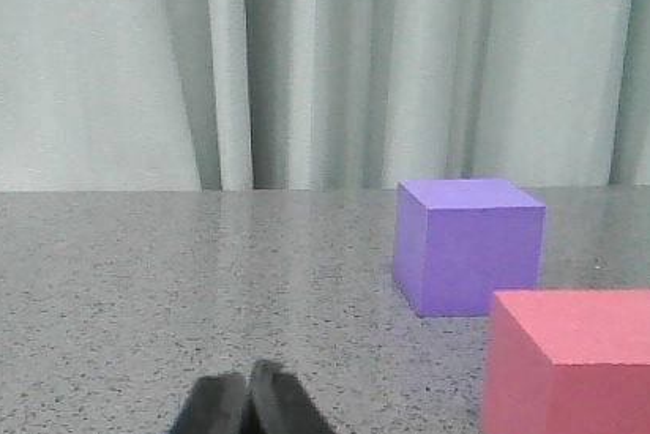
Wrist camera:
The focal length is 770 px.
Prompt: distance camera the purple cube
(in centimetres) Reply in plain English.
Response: That's 39.3 centimeters.

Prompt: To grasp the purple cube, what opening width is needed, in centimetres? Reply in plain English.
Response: It's about 8.0 centimeters across.

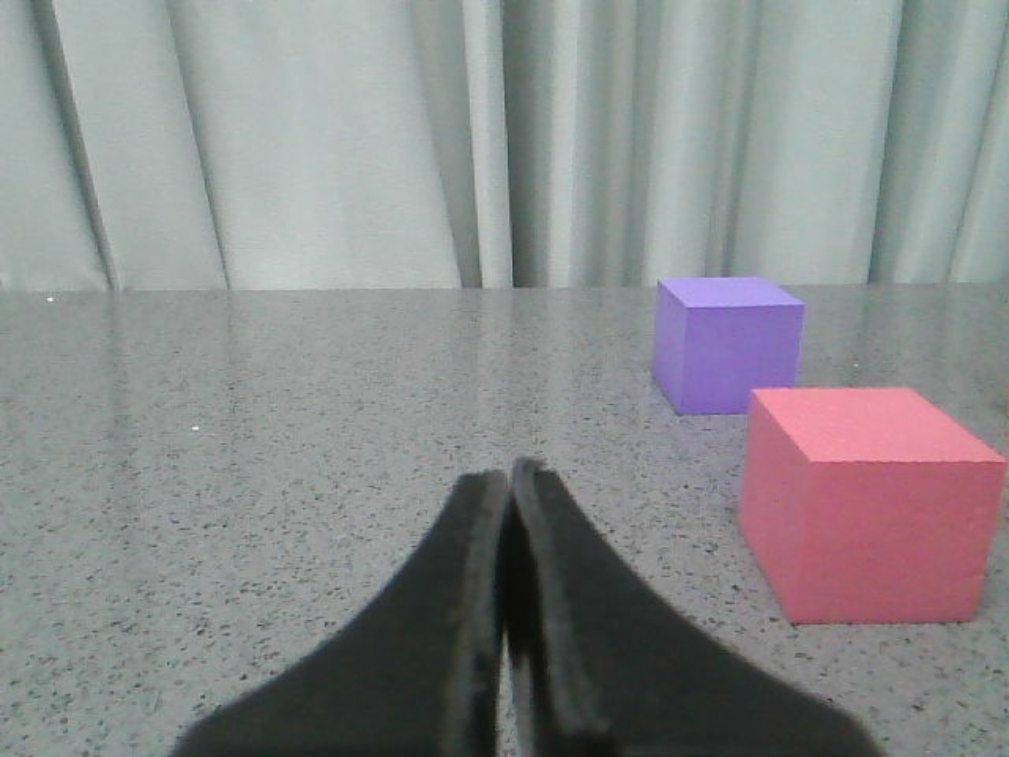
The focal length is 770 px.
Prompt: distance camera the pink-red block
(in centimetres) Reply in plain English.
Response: That's 23.9 centimeters.

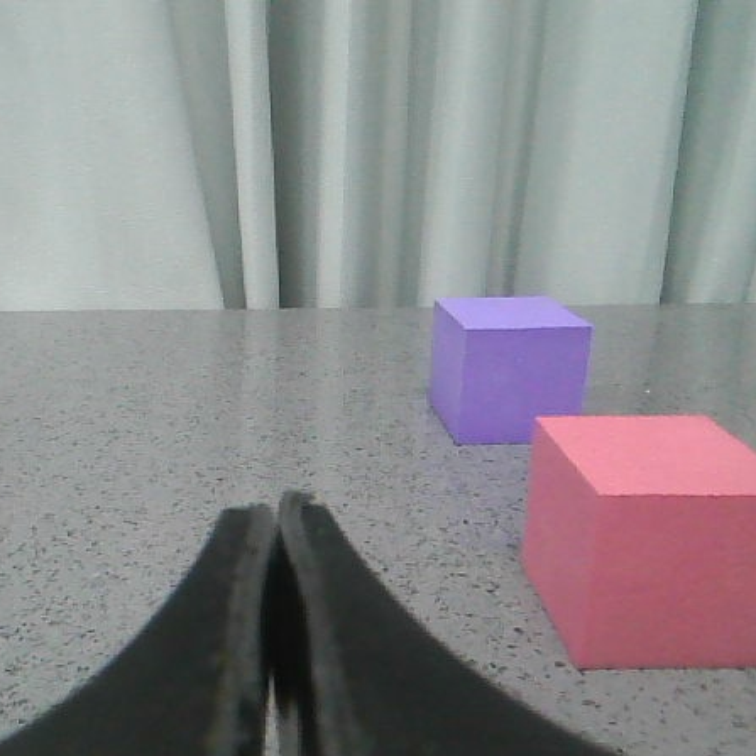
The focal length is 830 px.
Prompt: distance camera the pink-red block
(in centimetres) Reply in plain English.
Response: That's 23.8 centimeters.

